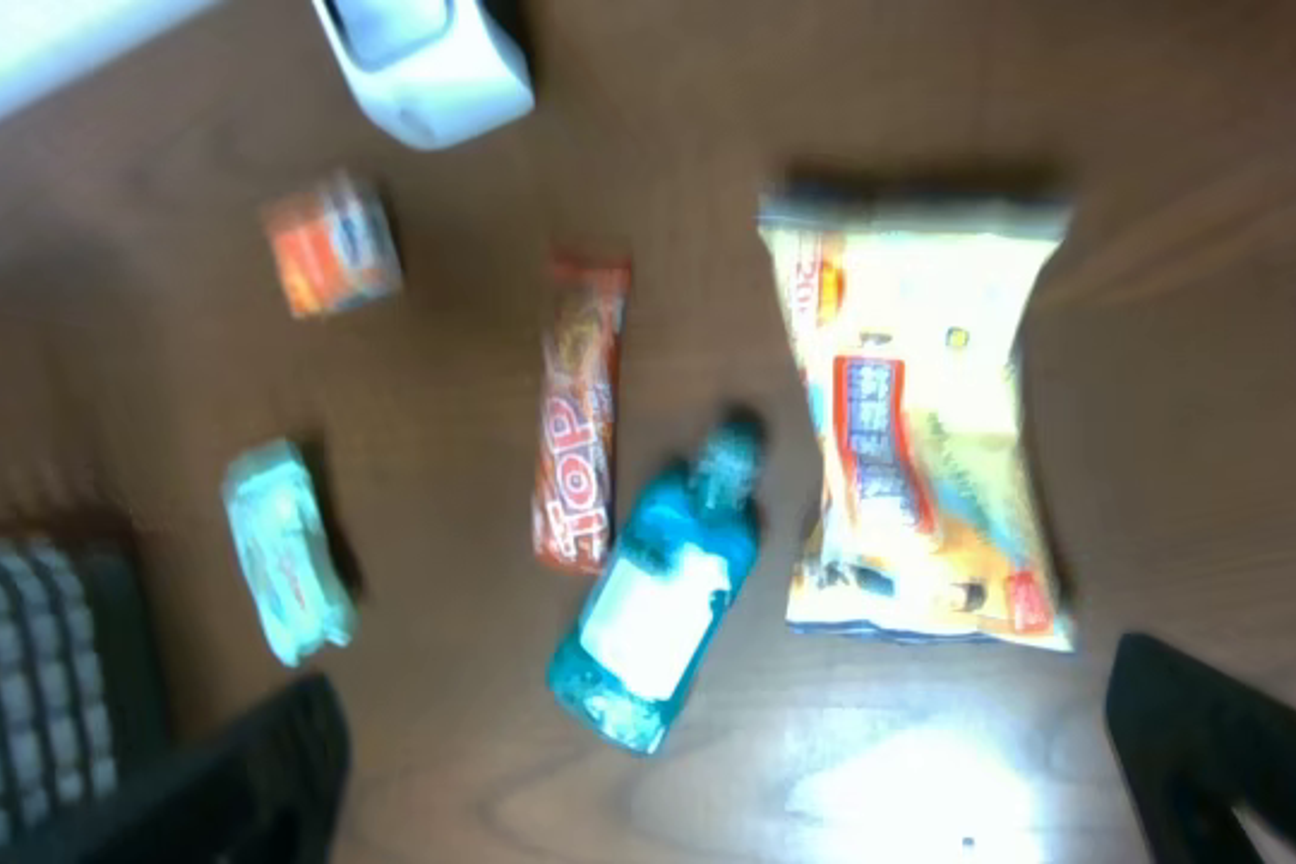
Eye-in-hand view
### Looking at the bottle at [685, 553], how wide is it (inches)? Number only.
2.6

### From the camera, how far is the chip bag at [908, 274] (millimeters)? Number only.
346

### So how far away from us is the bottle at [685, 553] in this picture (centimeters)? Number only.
39.2

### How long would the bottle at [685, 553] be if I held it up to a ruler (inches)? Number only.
7.2

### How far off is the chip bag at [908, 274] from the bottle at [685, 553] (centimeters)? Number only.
17.1

